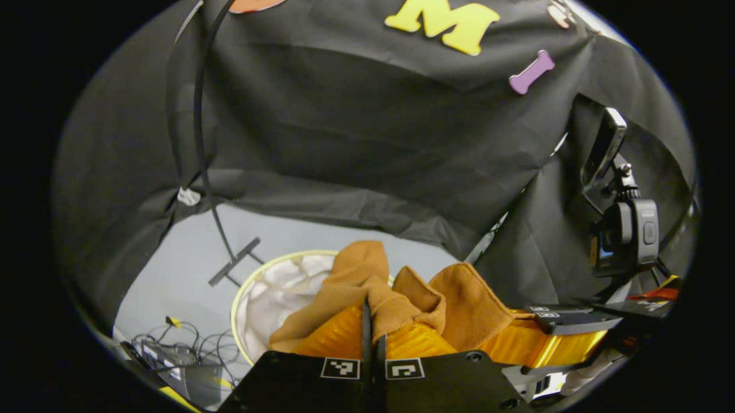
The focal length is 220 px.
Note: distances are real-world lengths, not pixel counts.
Straight-line distance, the spot at [505, 76] to the spot at [252, 167]: 1018 mm.
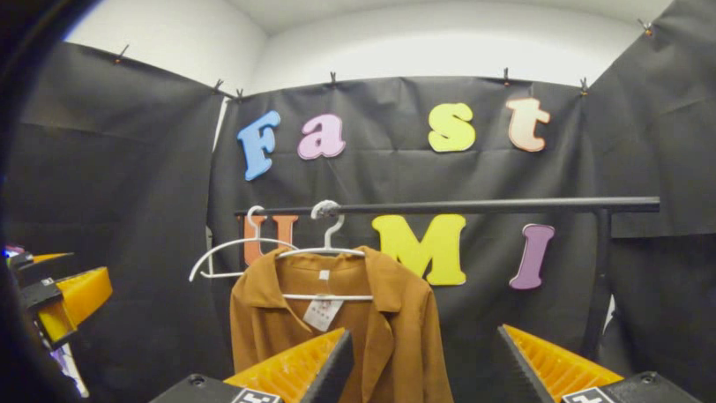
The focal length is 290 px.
Straight-line distance, the spot at [201, 279] to the spot at [257, 150]: 712 mm.
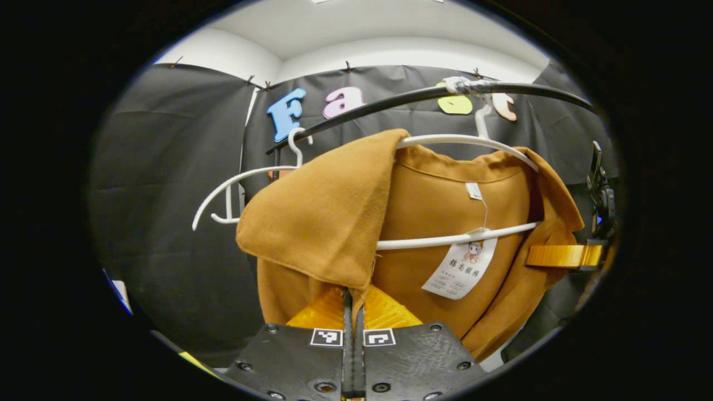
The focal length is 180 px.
Straight-line distance, the spot at [405, 314] to the garment at [440, 206]: 93 mm.
